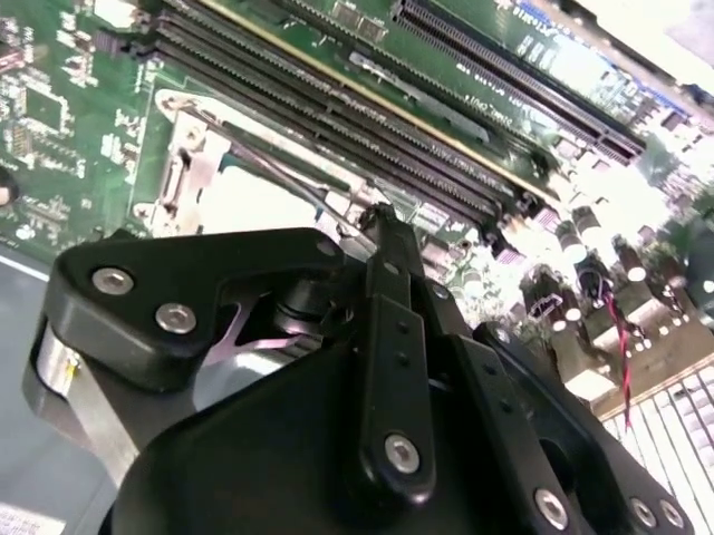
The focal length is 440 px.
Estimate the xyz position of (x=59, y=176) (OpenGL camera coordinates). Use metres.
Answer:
(-0.129, 0.038, -0.191)

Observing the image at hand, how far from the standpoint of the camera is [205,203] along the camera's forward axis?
0.180 meters

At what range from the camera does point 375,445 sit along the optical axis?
0.206 ft

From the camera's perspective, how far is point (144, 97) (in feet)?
0.532

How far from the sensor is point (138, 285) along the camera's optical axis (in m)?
0.076

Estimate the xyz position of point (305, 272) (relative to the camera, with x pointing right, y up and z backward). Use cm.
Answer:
(-1.2, -0.2, -10.6)

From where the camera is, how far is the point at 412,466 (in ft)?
0.207

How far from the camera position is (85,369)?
72 millimetres

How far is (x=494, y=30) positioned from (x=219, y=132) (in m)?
0.099

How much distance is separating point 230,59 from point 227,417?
0.123 m

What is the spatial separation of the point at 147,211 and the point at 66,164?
3.8 cm

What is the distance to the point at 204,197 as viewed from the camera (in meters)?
0.178

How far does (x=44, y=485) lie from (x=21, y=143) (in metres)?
0.138

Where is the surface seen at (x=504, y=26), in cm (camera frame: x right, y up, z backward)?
(4.5, 7.1, -13.1)

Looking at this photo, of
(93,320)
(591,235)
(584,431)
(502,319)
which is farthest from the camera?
(502,319)

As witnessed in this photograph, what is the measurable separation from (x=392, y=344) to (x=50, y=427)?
6.79 inches

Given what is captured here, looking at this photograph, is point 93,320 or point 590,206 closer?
point 93,320

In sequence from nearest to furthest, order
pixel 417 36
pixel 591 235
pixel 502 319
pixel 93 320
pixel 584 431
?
1. pixel 93 320
2. pixel 584 431
3. pixel 417 36
4. pixel 591 235
5. pixel 502 319

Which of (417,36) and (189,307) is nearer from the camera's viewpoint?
(189,307)

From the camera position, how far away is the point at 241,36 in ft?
0.459

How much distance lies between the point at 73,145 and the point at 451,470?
18.9 cm

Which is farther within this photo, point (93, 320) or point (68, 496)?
point (68, 496)

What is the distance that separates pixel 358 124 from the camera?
0.507ft
